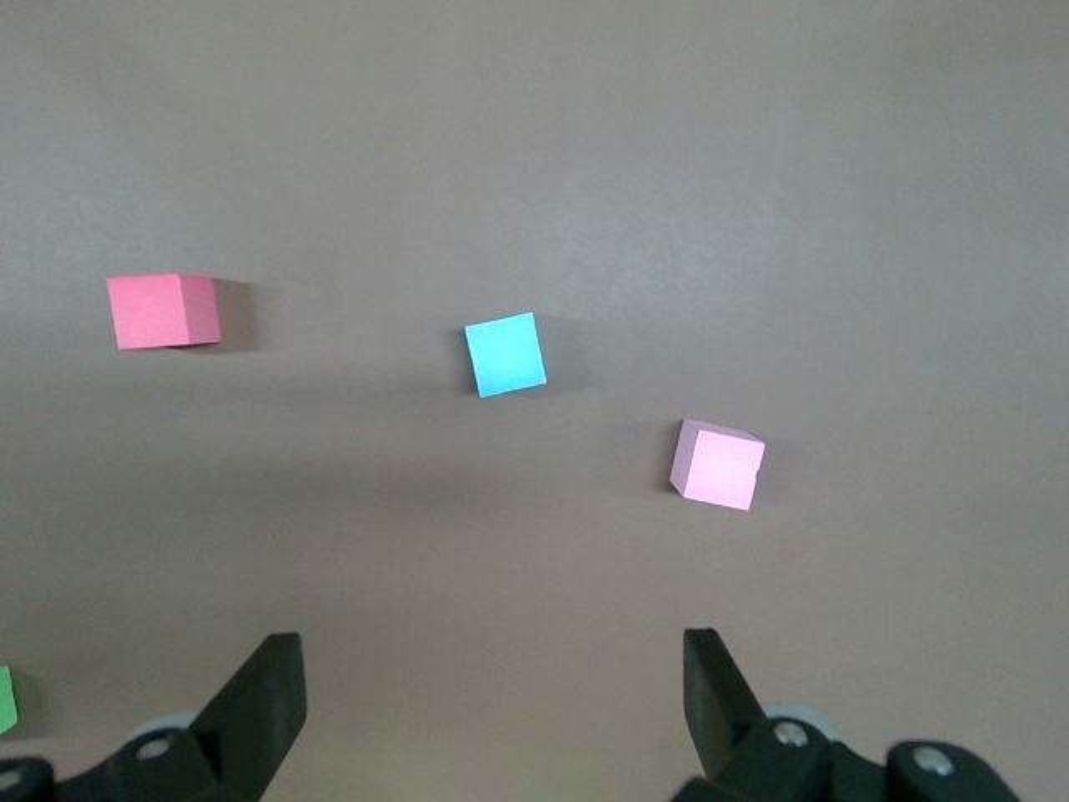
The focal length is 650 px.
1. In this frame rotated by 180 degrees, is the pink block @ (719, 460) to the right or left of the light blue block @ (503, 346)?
Left
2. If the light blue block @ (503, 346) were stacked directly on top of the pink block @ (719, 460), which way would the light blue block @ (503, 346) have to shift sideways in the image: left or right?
Right
